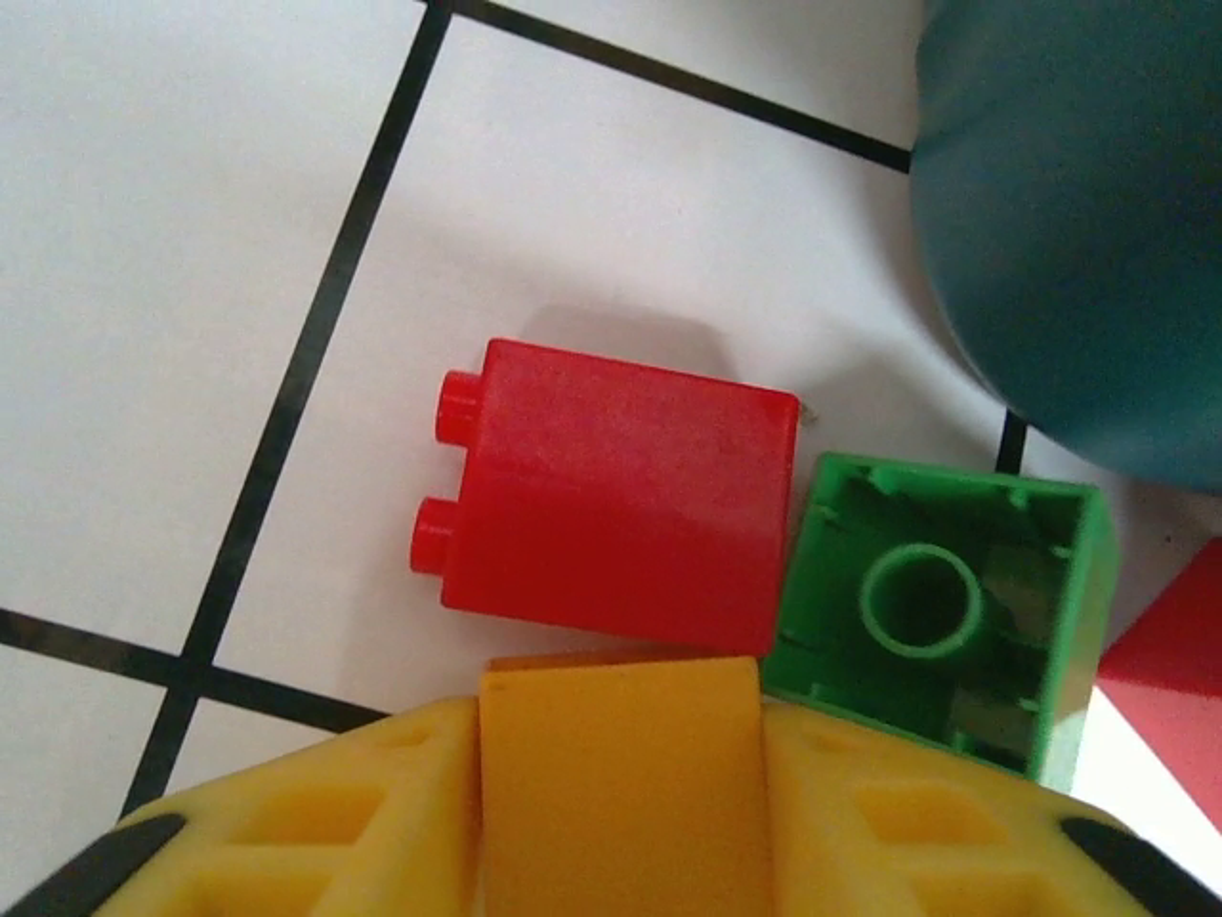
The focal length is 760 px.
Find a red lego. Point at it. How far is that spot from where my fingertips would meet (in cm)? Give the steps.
Where the fingertips would meet: at (618, 738), depth ≈ 9.4 cm
Red lego: at (621, 507), depth ≈ 8.7 cm
Ahead = object depth − fingertip depth = 8.7 − 9.4 = -0.7 cm
Right of the fingertips ≈ 0.0 cm
Down from the fingertips ≈ -2.9 cm
Total distance = √(ahead² + right² + down²) = √((-0.7)² + 0.0² + (-2.9)²) = 3.0 cm
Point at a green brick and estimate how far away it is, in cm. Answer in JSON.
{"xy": [948, 600], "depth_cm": 9.7}
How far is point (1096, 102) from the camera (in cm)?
7.3
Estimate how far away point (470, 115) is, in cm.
10.8
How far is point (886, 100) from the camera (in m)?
0.118
